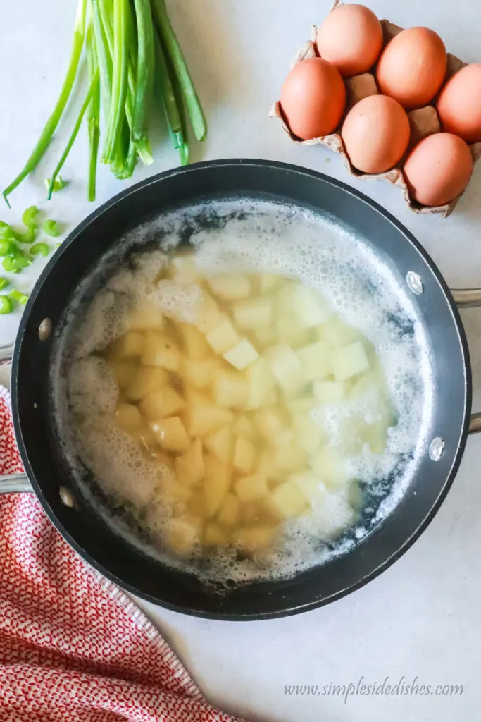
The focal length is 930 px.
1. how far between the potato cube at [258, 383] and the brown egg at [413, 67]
Roughly 22.0 centimetres.
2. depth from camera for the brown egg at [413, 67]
I'd say 56.4 centimetres.
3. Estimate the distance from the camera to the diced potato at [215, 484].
The depth is 61.5 centimetres.
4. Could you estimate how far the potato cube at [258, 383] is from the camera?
Roughly 62.0 centimetres.
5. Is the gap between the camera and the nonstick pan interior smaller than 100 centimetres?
yes
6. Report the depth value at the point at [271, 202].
Close to 61.2 centimetres.
